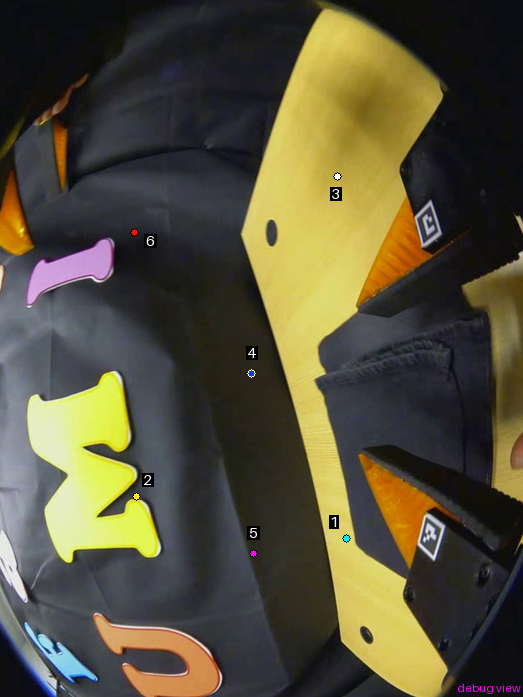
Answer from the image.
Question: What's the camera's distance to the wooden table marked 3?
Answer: The camera is 271 mm from the wooden table marked 3.

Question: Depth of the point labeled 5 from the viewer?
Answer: The depth is 373 mm.

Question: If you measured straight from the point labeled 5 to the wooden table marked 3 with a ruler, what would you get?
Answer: 600 mm or so.

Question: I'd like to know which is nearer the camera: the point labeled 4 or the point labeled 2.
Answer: Going with the point labeled 2.

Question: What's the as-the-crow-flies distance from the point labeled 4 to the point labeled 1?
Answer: About 384 mm apart.

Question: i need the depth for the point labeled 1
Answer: It's about 370 mm away.

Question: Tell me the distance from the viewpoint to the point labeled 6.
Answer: Estimated at 521 mm.

